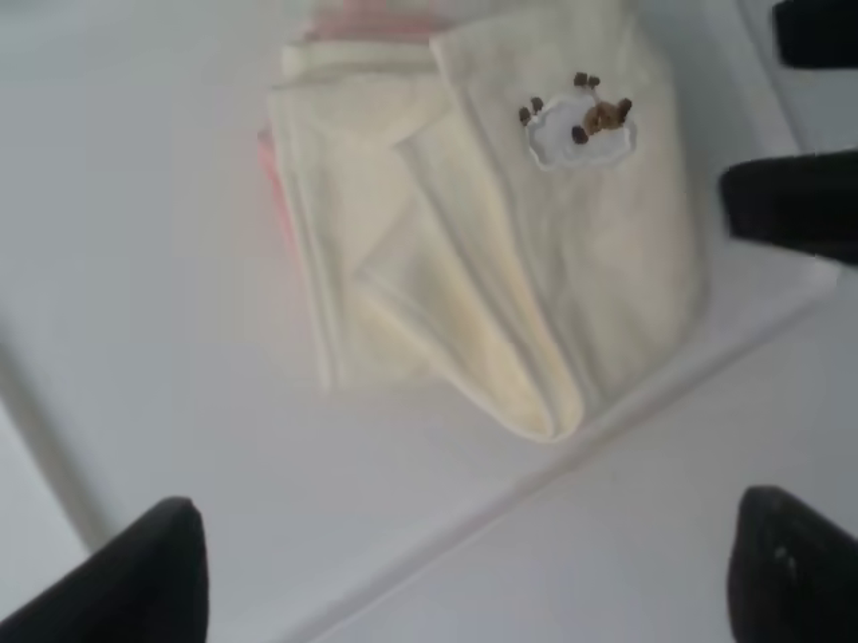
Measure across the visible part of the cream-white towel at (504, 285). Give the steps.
Real size ≈ 14.7 cm
Edges: (457, 27), (533, 439)
Size in the image = √((533 − 457)² + (439 − 27)²) = 419 px
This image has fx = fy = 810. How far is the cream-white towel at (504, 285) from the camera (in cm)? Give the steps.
Depth = focal length × real size / size in the image = 810 × 14.7 / 419 = 28.4 cm
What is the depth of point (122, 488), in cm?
30.3
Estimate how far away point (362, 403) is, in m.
0.336
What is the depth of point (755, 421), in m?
0.402
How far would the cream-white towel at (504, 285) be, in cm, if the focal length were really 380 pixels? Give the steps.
Depth = focal length × real size / size in the image = 380 × 14.7 / 419 = 13.3 cm
